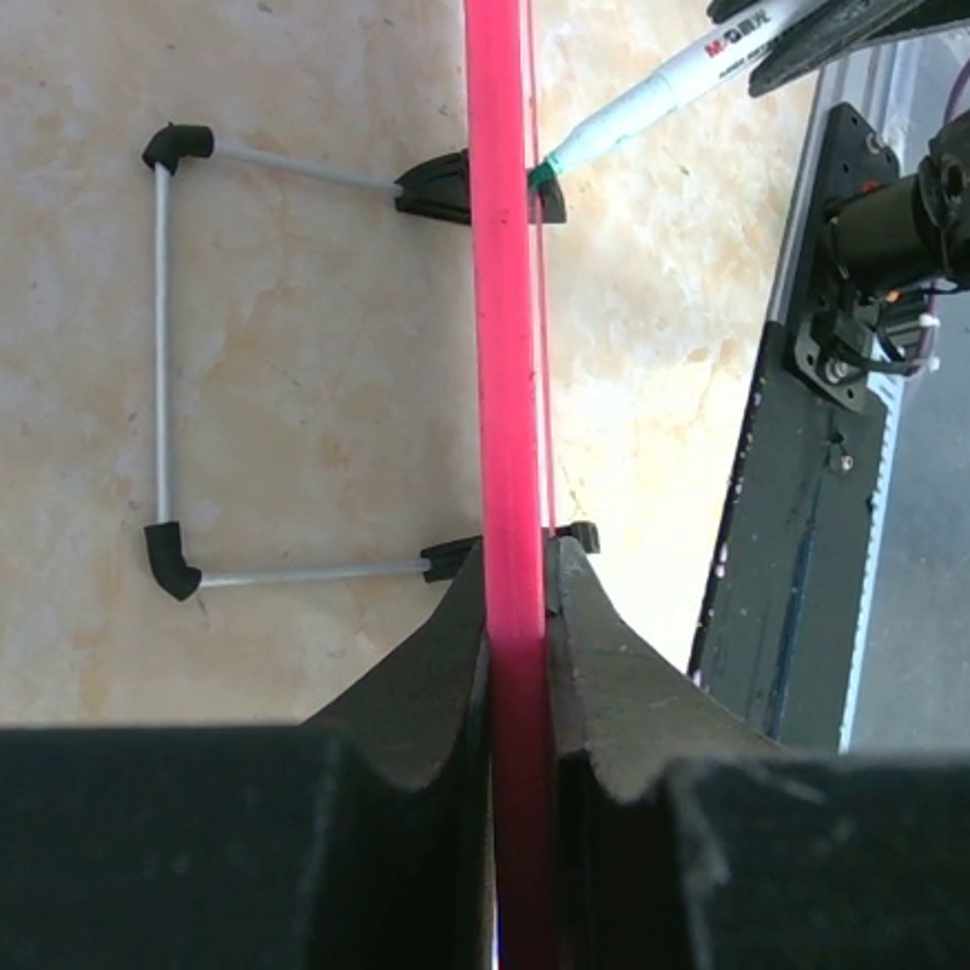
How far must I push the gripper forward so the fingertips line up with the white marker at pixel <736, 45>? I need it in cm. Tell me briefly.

About 10.8 cm.

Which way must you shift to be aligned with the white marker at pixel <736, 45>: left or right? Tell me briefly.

Right, as far as I can tell.

